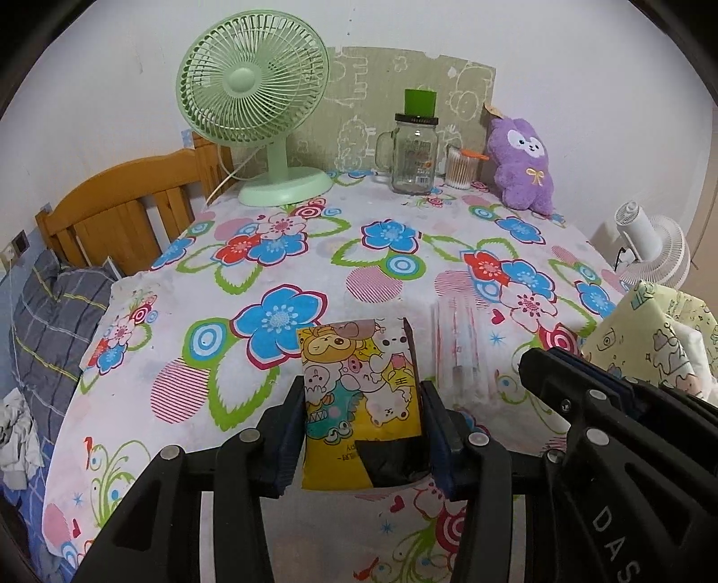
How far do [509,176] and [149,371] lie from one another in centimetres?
59.4

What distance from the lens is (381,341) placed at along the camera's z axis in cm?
11.5

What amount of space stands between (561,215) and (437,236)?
359 mm

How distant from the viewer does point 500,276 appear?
27.7 centimetres

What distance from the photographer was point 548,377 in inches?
3.46

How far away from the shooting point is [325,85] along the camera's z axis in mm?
274

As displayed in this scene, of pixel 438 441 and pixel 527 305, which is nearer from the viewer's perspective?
pixel 438 441

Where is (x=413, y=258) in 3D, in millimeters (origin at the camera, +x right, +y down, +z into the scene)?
(56, -60, 295)

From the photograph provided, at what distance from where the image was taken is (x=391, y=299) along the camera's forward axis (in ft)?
0.811

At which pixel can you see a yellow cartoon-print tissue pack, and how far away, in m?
[361, 395], 0.100 m

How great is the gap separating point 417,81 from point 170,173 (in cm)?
57.1

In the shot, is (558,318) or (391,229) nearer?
(558,318)

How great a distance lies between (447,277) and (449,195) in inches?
10.13

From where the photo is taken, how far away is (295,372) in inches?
7.56

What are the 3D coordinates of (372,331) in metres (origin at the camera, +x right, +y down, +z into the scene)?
(0.005, 0.008, 0.118)

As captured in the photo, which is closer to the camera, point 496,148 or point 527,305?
point 527,305

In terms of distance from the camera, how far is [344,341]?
0.114 m

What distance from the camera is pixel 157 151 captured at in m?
0.441
